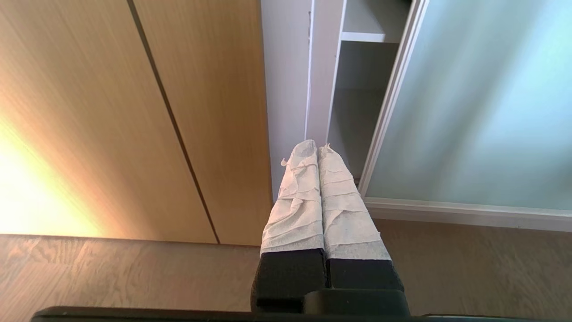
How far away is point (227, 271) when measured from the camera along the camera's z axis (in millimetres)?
815

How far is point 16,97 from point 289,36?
0.461 m

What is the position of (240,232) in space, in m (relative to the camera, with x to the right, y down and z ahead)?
(-0.125, 0.184, 0.785)

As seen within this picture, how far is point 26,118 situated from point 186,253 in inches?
19.91

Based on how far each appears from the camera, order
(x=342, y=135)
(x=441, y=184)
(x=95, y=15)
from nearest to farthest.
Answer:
(x=95, y=15), (x=441, y=184), (x=342, y=135)

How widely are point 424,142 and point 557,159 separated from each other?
1.085 ft

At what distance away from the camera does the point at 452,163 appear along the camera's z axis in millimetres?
746

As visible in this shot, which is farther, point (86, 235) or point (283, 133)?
point (86, 235)

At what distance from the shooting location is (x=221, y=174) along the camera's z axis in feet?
1.965

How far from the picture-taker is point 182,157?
1.847 ft

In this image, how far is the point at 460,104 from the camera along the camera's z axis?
616mm

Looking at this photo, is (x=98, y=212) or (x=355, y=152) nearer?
(x=98, y=212)

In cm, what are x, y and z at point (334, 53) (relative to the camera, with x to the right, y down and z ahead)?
(8.7, -20.2, 53.4)

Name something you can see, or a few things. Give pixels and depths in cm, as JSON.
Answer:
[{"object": "door", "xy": [482, 112], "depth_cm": 62.5}, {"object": "shelf", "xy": [371, 36], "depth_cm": 60.1}]

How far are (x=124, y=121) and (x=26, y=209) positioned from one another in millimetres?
519

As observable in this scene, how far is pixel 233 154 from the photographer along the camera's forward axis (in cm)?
55.3

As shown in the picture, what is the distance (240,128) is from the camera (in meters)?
0.502

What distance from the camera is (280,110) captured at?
0.618m
